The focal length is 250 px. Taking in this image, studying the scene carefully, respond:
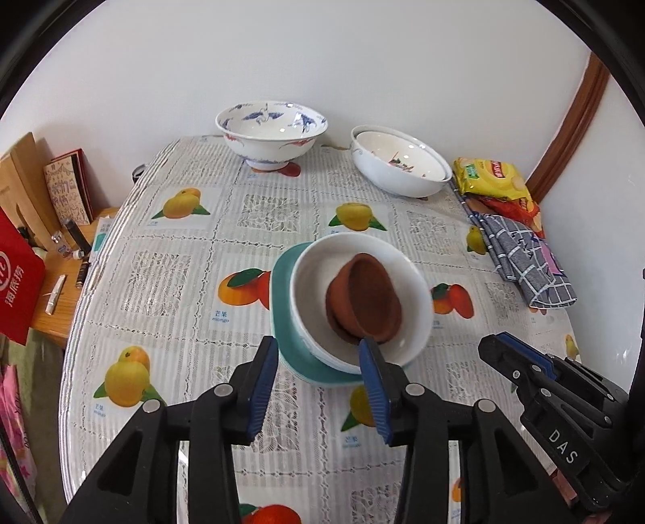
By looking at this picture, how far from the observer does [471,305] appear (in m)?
0.302

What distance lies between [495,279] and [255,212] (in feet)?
1.292

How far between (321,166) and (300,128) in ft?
0.276

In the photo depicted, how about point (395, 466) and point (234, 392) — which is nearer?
point (234, 392)

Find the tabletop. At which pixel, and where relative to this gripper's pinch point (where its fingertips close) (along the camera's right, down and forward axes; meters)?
[169,258], offset (-0.173, -0.060, 0.121)

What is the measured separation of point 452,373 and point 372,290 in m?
0.154

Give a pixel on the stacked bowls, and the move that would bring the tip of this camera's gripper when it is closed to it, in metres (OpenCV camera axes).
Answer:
(359, 298), offset (0.031, -0.021, 0.058)

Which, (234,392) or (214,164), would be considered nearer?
(234,392)

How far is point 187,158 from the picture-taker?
36.1 cm

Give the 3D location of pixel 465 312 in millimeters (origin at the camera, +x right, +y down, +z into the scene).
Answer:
(200, 43, 293)

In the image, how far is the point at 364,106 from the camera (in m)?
0.402

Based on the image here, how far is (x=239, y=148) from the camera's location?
30.7cm

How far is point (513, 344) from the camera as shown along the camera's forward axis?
11.8 cm

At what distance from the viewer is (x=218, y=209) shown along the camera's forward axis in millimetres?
305

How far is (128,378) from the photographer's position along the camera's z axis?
0.173 metres

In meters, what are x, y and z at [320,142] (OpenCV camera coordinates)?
(0.003, -0.290, 0.462)

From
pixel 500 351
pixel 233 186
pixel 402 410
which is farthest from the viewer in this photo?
pixel 233 186

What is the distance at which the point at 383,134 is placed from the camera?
42.9 centimetres

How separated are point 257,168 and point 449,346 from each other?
1.260 ft
